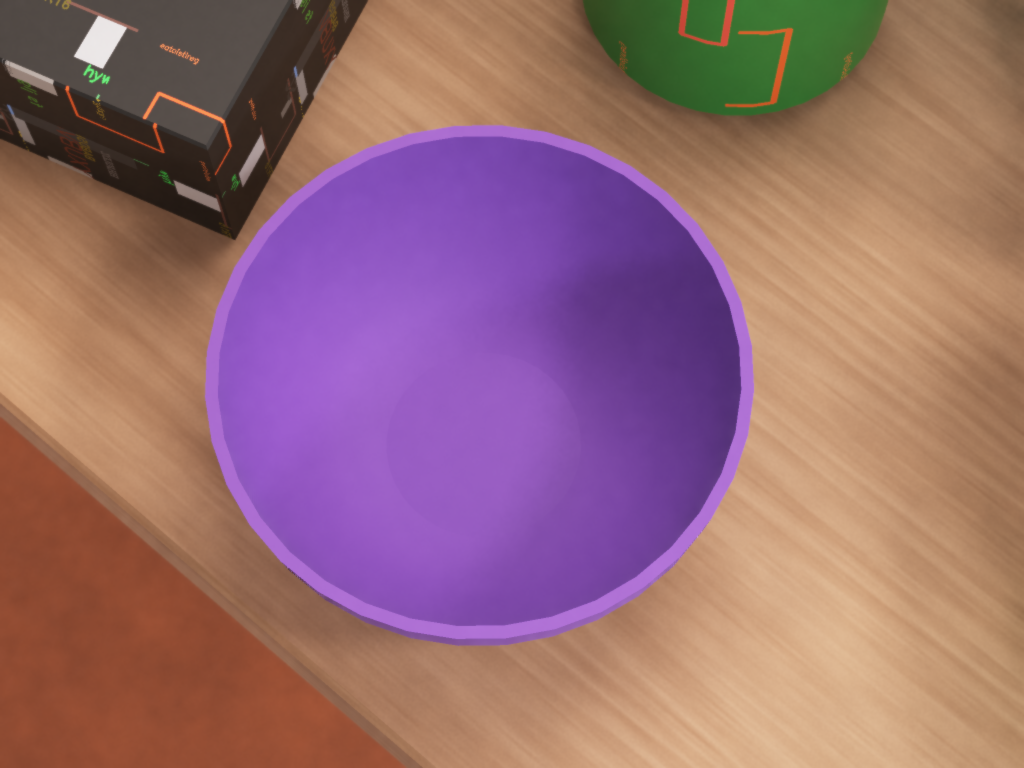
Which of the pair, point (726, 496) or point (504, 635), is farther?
point (726, 496)

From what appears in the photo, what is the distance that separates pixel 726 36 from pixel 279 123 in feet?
0.400

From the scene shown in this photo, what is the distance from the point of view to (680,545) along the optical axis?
1.665ft

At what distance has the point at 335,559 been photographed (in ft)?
1.781

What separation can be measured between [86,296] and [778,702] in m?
0.212

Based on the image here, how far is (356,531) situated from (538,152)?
10.6 cm

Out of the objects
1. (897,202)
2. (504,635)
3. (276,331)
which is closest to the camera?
(504,635)

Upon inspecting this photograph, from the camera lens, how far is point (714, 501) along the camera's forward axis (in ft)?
1.676

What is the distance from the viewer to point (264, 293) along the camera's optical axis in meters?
0.546

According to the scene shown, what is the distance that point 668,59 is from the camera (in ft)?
1.916

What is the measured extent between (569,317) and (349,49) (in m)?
0.105

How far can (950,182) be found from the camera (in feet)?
1.975

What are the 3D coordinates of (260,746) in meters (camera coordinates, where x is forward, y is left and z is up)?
(1.465, 0.167, -0.241)

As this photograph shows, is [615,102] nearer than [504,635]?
No

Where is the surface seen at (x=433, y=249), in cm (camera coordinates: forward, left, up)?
(57.4, 2.0, 3.5)

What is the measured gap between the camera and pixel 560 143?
1.782ft

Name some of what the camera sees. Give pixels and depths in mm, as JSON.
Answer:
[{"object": "bowl", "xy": [479, 384], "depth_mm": 578}]

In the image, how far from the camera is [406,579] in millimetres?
551
